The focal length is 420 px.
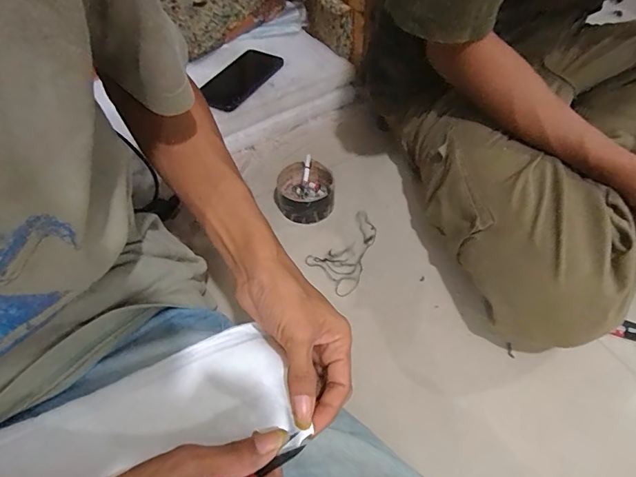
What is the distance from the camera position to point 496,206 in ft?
1.484

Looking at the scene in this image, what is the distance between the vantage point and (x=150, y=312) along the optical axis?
14.45 inches

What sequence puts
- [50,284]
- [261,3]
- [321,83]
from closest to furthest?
[50,284] < [321,83] < [261,3]

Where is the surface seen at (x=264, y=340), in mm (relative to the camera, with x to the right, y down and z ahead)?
(-48, 91, 375)

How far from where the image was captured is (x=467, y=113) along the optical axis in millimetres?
543

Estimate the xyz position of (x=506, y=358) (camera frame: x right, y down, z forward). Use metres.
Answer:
(0.215, 0.137, 0.478)

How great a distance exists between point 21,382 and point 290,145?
0.514 metres

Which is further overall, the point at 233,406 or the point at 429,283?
the point at 429,283

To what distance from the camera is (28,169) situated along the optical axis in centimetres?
22.6

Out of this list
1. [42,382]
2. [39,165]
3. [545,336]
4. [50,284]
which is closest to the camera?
[39,165]

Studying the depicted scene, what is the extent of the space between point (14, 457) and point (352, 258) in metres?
0.393

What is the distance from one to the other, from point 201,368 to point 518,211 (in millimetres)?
347

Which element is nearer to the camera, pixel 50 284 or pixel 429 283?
pixel 50 284

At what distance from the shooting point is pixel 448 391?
45.3 cm

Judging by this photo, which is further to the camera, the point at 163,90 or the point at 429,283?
the point at 429,283

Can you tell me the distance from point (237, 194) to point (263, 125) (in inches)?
15.45

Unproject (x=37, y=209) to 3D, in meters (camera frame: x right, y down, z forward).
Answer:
(-0.162, -0.017, 0.242)

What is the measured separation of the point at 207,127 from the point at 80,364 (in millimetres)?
226

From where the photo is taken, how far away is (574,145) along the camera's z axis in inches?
18.84

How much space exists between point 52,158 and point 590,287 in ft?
1.420

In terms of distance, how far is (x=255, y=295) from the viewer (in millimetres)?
331

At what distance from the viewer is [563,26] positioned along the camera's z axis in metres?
0.551

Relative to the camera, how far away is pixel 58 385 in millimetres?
326
